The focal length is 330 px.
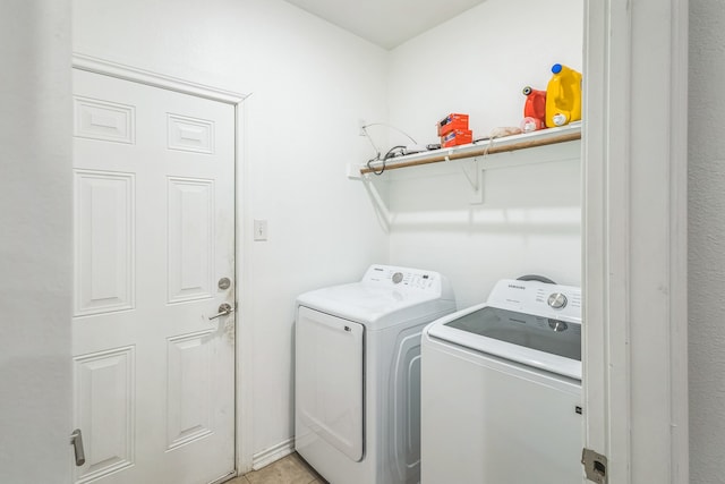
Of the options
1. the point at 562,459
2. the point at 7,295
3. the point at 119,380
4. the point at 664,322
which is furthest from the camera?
the point at 119,380

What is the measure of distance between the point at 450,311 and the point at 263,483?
1.41 m

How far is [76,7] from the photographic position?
137 cm

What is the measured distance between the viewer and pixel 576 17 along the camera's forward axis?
1.66 m

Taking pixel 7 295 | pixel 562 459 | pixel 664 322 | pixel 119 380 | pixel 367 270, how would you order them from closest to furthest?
pixel 7 295 < pixel 664 322 < pixel 562 459 < pixel 119 380 < pixel 367 270

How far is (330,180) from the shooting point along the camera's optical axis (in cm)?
227

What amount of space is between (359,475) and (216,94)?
6.85 ft

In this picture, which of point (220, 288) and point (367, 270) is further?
point (367, 270)

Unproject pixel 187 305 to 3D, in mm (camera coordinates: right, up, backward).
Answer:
(-918, -333, -1706)

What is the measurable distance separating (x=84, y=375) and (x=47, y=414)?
1.41 m

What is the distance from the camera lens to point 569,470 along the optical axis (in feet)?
3.28

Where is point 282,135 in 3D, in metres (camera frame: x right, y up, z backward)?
(-0.50, 0.66, -2.02)

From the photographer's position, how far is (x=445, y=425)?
132 centimetres

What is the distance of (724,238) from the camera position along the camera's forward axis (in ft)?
1.61

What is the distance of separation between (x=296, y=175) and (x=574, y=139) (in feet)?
5.03

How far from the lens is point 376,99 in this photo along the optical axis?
2.56 meters

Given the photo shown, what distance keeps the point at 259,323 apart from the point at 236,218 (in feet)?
2.08

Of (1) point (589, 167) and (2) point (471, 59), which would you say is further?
(2) point (471, 59)

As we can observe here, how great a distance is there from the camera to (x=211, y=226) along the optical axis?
5.82 ft

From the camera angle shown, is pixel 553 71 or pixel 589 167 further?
pixel 553 71

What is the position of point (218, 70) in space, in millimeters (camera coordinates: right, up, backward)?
(-779, 923, -1755)

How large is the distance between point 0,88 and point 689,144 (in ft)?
3.02

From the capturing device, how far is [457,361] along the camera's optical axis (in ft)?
4.21
